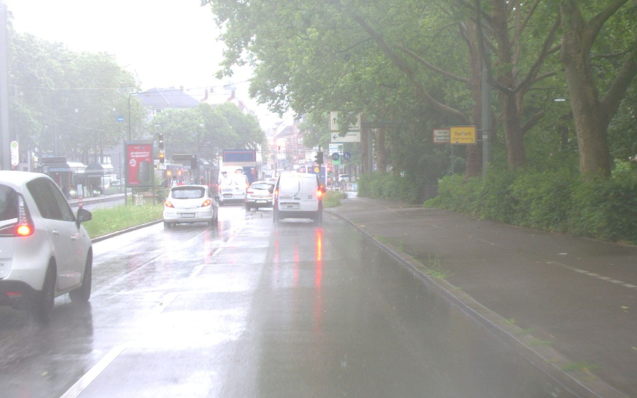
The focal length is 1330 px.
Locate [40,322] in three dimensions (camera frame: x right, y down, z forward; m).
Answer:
(-2.82, 1.25, 13.49)

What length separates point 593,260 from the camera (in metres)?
22.5

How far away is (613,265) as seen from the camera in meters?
21.4

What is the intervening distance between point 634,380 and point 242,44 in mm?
38863

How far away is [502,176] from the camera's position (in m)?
43.0

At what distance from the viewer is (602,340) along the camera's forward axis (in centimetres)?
1198

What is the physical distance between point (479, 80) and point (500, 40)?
931cm

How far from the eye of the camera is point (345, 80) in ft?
195

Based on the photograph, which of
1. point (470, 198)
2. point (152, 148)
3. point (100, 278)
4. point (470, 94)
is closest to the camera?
point (100, 278)

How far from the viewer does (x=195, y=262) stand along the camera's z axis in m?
44.1

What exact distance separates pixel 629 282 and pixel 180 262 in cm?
2751

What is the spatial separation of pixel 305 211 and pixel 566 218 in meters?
14.9

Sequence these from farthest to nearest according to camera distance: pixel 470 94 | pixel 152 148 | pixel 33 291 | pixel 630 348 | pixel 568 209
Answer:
pixel 470 94 > pixel 152 148 > pixel 568 209 > pixel 33 291 > pixel 630 348

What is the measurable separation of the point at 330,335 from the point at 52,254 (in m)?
65.5

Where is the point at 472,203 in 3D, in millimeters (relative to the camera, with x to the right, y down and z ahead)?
(6084, 162, 52408)

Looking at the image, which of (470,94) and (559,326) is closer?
(559,326)

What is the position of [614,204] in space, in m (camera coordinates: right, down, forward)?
(6.12, 0.12, 27.40)

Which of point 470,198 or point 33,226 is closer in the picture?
point 33,226

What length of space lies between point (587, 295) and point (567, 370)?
616 centimetres

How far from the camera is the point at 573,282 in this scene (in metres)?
18.7

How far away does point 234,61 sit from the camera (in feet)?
166

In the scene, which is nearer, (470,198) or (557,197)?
(557,197)

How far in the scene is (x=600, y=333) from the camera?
12.5 m
